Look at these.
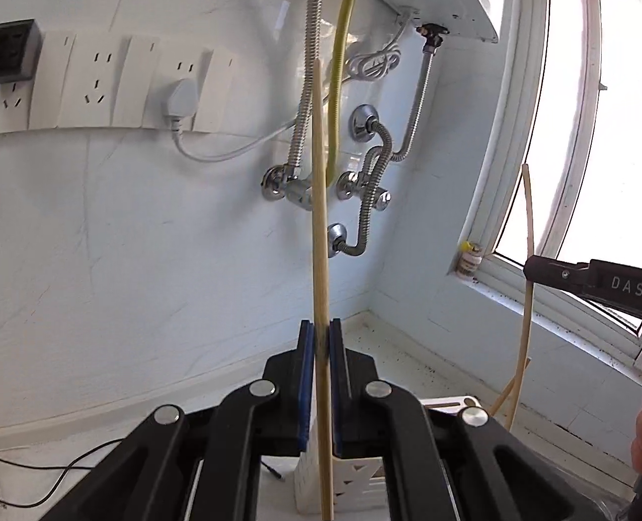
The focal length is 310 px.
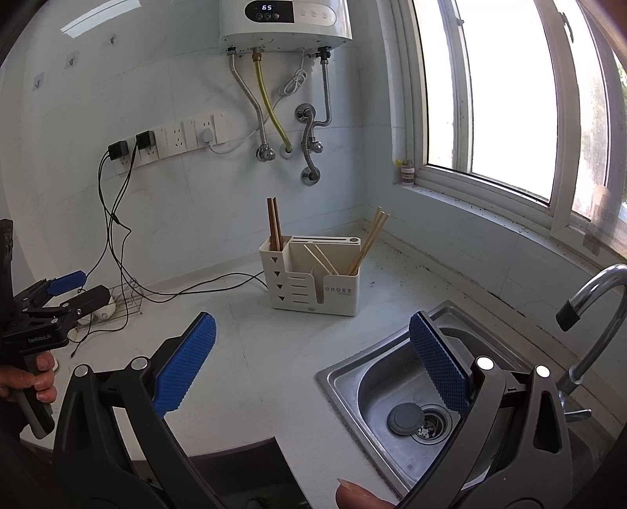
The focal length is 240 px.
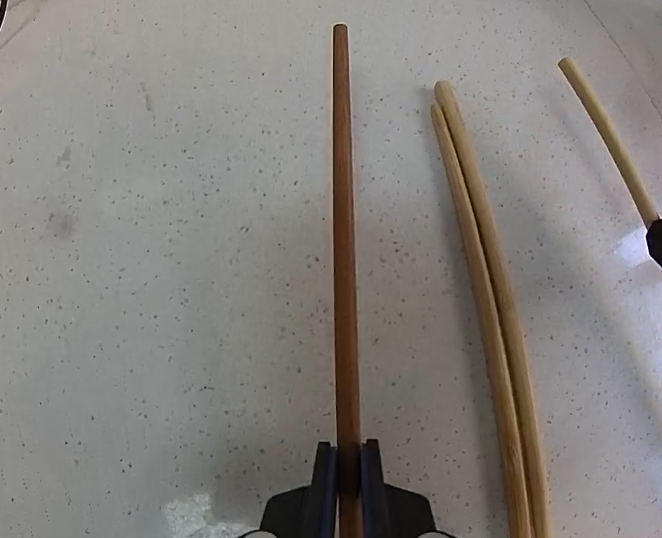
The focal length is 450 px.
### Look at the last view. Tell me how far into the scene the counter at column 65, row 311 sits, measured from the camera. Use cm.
15.1

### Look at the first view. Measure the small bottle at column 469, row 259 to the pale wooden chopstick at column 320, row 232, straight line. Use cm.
55.9

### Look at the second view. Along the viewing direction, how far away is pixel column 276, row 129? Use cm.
65.1

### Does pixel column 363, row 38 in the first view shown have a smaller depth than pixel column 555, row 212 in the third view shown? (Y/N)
N

